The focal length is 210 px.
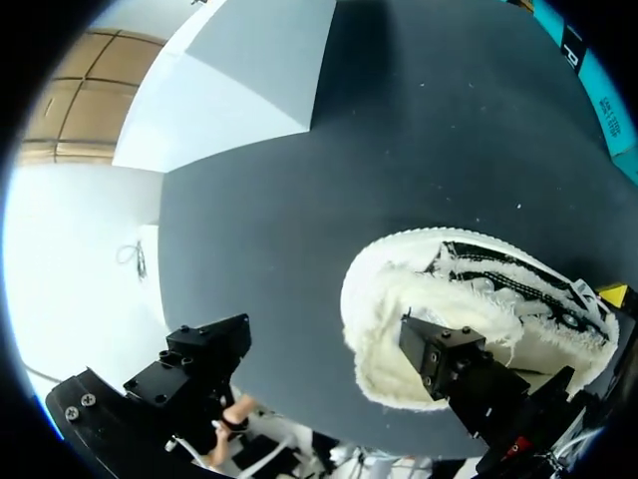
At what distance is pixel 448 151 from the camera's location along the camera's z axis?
0.437 feet

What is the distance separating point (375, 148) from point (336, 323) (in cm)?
15.6

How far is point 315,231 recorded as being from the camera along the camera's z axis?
7.36 inches

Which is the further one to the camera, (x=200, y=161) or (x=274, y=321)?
(x=200, y=161)

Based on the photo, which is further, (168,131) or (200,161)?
(200,161)

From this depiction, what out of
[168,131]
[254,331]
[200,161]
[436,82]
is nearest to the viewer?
[436,82]

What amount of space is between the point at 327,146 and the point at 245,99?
0.087 m

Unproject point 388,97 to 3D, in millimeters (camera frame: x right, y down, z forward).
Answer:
(57, -135, 151)

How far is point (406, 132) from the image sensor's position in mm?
148

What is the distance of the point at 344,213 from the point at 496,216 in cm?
12.6

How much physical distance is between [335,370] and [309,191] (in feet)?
0.574

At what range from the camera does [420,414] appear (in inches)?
5.56

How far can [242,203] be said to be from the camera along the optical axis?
229mm

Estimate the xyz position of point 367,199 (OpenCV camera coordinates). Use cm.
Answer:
(3.4, -3.7, 16.5)

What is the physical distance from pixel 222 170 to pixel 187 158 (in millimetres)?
80

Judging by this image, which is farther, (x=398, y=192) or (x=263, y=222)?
(x=263, y=222)

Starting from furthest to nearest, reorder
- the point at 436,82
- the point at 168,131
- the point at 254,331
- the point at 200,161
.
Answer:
the point at 200,161 → the point at 254,331 → the point at 168,131 → the point at 436,82

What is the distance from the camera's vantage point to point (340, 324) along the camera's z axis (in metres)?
0.179

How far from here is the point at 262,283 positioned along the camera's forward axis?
21.8cm

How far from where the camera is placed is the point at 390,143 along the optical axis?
154 millimetres

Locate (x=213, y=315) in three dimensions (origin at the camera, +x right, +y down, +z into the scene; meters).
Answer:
(-0.165, 0.104, 0.270)

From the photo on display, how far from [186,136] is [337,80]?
17.4 centimetres

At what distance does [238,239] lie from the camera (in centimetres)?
23.3
